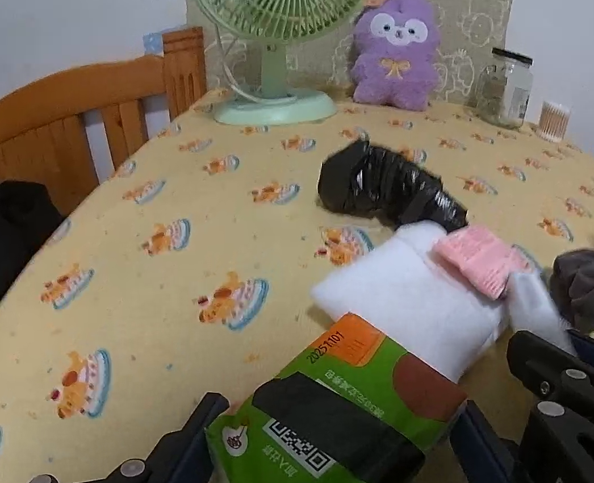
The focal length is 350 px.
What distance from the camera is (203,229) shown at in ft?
0.77

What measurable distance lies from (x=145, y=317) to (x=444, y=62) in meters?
0.66

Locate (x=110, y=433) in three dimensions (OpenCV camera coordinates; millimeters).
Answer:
(-81, 74, 115)

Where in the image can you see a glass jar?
(505,86)

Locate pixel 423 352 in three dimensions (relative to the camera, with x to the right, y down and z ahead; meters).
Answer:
(0.049, 0.042, 0.125)

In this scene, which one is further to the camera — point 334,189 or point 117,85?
point 117,85

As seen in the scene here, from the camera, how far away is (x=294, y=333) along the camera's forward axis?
0.16 metres

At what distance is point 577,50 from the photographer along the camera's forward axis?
478mm

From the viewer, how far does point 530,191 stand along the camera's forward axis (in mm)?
297

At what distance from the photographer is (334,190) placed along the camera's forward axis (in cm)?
23.0

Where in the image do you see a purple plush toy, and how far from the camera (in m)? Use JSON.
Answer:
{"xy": [394, 51], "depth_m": 0.482}

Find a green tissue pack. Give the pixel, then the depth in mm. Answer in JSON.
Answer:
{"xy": [335, 432], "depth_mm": 85}

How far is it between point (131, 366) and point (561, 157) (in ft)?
1.93

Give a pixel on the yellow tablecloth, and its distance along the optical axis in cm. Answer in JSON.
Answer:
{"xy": [136, 273], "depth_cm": 19.8}

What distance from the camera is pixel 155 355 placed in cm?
14.9

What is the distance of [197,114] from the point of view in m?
0.50

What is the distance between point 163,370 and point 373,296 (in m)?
0.10

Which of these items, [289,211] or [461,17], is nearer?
[289,211]

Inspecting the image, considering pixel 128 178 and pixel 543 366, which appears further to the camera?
pixel 128 178

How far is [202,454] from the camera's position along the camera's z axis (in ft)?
0.27

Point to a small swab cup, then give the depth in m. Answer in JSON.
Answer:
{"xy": [555, 120], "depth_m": 0.482}

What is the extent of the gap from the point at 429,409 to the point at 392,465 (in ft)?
0.07

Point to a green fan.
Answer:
[278,6]
